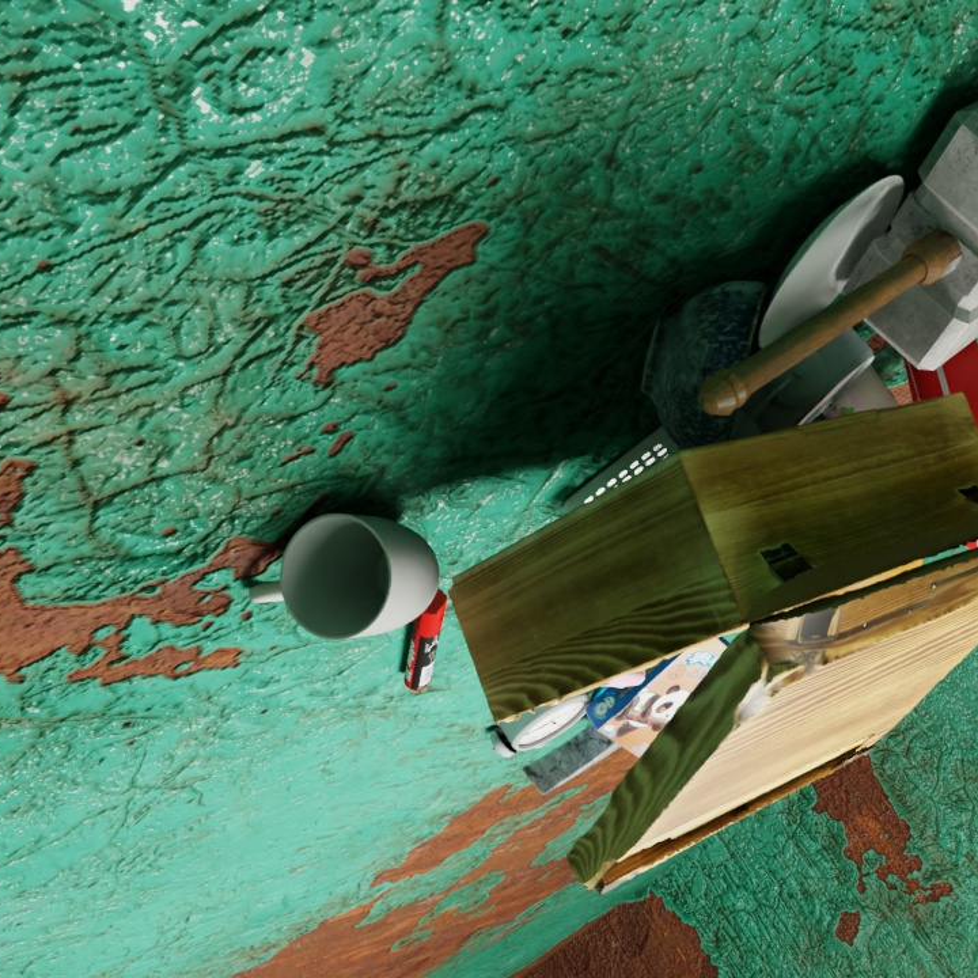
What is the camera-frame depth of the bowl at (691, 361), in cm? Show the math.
Edges: (726, 281), (681, 447)
Actual size across the view ~ 10.4 cm
Size in pixels = sqrt((726 - 681)**2 + (447 - 281)**2) = 172 px
Focal length ~ 1250 px
Depth = focal length * actual size / size in pixels = 1250 * 10.4 / 172 = 75.6 cm
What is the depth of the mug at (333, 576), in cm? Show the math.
Edges: (251, 589), (438, 589)
Actual size across the view ~ 11.2 cm
Size in pixels = 438 - 251 = 187 px
Depth = focal length * actual size / size in pixels = 1250 * 11.2 / 187 = 74.9 cm
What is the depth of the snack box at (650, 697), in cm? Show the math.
Edges: (718, 638), (625, 749)
Actual size across the view ~ 14.7 cm
Size in pixels = sqrt((718 - 625)**2 + (749 - 638)**2) = 145 px
Depth = focal length * actual size / size in pixels = 1250 * 14.7 / 145 = 126.7 cm
